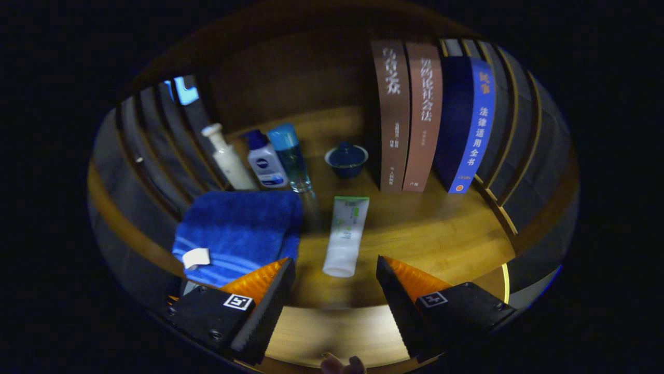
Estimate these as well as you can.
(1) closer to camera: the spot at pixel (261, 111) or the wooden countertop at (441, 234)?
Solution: The nearer one is the wooden countertop at (441, 234).
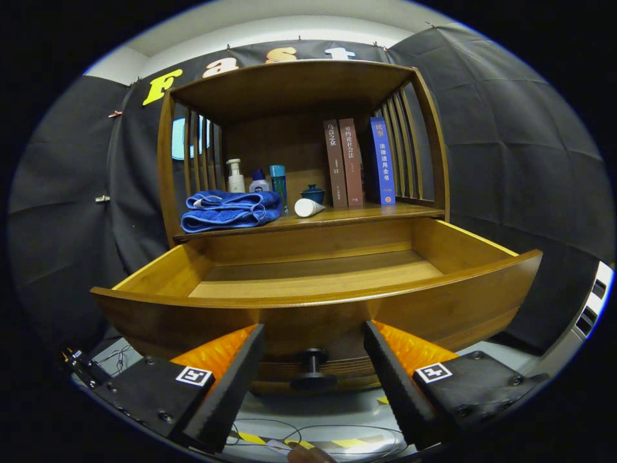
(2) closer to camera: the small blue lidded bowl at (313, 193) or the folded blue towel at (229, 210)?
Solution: The nearer one is the folded blue towel.
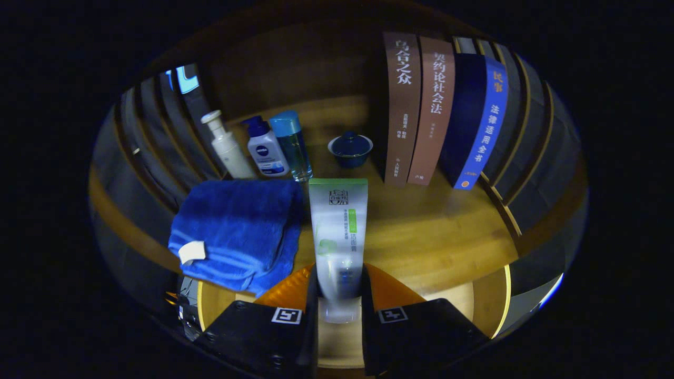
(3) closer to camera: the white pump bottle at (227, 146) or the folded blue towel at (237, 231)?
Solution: The nearer one is the folded blue towel.
